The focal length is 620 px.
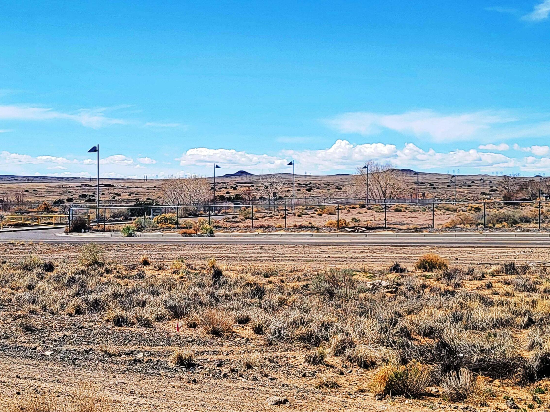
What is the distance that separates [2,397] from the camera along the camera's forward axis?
295 inches

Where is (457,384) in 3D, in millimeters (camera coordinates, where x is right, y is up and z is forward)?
(2384, -2333, 8224)

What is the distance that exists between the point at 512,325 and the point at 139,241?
1102 inches

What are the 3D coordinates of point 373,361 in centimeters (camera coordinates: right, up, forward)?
(150, -238, 958)

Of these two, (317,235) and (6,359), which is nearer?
(6,359)

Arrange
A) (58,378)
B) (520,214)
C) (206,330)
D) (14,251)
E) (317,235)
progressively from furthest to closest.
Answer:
1. (520,214)
2. (317,235)
3. (14,251)
4. (206,330)
5. (58,378)

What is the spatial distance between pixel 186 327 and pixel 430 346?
4809 millimetres

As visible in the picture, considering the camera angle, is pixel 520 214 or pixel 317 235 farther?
pixel 520 214

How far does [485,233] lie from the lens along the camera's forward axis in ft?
132

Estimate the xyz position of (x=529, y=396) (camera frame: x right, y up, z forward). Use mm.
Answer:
(3305, -2474, 8226)

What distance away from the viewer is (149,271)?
22.0 metres

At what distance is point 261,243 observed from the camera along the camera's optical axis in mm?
34376

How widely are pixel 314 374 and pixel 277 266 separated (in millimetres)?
14174

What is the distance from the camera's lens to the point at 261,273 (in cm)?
2081

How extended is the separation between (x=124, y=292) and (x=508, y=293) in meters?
9.93

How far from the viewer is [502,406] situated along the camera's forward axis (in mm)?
7789

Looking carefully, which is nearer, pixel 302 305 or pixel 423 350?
pixel 423 350

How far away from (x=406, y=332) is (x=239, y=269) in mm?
11426

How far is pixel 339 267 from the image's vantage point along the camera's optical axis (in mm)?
22595

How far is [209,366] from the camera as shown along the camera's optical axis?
373 inches

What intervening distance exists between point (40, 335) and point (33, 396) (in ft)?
13.4

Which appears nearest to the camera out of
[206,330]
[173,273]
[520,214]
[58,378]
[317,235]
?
[58,378]

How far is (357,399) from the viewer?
802cm
